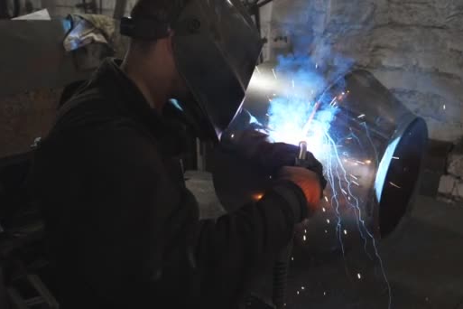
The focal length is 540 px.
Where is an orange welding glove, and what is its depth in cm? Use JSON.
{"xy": [304, 184], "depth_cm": 136.7}
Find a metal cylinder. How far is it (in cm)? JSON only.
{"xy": [346, 153], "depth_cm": 161.5}
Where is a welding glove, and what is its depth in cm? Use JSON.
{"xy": [271, 153], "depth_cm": 154.8}
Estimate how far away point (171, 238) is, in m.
1.160
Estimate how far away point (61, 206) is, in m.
1.155
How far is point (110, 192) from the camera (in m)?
1.123
